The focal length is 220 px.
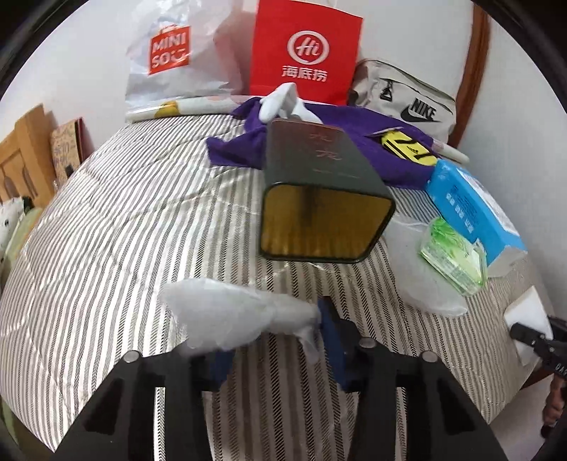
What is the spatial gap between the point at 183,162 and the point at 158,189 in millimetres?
55

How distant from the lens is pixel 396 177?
0.23 m

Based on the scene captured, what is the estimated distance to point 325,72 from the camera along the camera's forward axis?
35.5 cm

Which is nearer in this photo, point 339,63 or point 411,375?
point 411,375

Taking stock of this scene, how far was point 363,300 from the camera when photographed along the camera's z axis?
0.14m

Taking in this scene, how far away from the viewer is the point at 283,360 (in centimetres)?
10.9

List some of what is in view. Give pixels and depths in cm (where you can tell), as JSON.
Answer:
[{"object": "Miniso bag", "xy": [170, 53]}, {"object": "red paper bag", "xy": [305, 53]}, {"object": "purple cloth", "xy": [378, 150]}, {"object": "crumpled white plastic bag", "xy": [220, 312], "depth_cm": 8.7}, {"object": "dark green tin", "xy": [319, 199], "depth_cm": 11.3}]

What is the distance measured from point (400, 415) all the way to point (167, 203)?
245 mm

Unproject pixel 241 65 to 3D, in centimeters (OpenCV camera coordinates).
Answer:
(-8.4, -39.9, 35.1)

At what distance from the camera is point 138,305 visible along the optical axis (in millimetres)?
115

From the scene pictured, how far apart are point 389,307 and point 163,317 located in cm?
15.0

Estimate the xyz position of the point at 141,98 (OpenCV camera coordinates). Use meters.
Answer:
(-0.280, -0.300, 0.297)

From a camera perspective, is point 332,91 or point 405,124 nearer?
point 405,124

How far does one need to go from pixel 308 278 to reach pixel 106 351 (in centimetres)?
14.4

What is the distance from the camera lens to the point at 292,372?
0.10 meters

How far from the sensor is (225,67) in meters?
0.31

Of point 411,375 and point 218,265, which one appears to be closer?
point 411,375

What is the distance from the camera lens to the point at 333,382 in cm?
10.2
